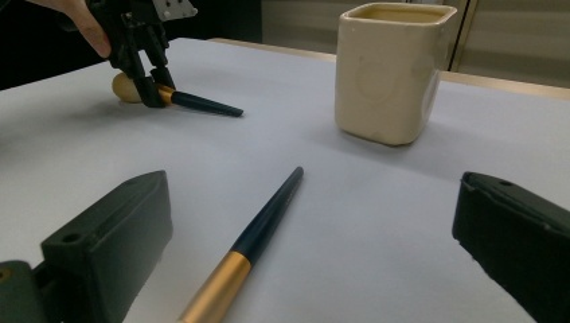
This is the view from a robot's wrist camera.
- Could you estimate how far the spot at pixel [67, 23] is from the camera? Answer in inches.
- ~13.1 in
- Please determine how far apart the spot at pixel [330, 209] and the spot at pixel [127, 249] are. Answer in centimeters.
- ~16.7 cm
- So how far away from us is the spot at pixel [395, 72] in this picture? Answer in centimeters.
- ~23.0 cm
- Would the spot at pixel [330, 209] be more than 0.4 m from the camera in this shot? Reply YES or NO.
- NO
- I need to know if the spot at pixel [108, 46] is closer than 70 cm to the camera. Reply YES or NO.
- YES
